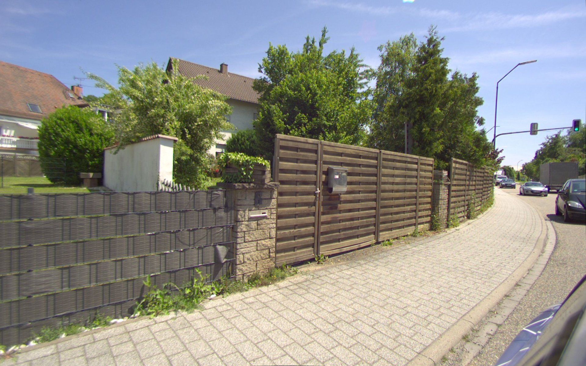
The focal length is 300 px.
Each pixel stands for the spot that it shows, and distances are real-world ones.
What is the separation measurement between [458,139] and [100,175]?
14813 mm

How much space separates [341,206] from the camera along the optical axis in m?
5.22

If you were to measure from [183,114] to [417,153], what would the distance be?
6.84 metres

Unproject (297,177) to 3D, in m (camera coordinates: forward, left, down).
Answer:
(4.46, -0.12, -0.03)

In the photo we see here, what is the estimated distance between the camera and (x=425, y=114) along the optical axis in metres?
8.64

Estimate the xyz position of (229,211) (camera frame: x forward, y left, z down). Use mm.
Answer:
(3550, 699, 358)

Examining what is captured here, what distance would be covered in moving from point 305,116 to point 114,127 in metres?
7.55

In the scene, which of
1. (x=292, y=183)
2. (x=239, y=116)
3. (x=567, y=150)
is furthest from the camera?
(x=567, y=150)

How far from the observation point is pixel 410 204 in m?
7.05

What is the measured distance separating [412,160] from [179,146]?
559cm

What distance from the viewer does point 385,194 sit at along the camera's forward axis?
6228mm

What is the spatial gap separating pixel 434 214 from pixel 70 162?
14.8 meters

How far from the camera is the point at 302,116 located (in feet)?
46.5

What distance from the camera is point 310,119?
14.7 meters

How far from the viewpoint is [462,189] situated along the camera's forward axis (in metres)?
9.27

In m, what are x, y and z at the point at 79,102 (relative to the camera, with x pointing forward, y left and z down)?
(41.80, 28.87, -10.31)

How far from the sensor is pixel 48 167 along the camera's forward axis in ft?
44.7

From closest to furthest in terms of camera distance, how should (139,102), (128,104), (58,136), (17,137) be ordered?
1. (139,102)
2. (128,104)
3. (58,136)
4. (17,137)

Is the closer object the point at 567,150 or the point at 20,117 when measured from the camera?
the point at 20,117

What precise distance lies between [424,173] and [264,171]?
205 inches

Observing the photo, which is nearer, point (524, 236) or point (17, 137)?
point (524, 236)

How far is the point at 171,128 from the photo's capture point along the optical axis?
7323mm

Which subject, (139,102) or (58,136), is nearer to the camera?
(139,102)
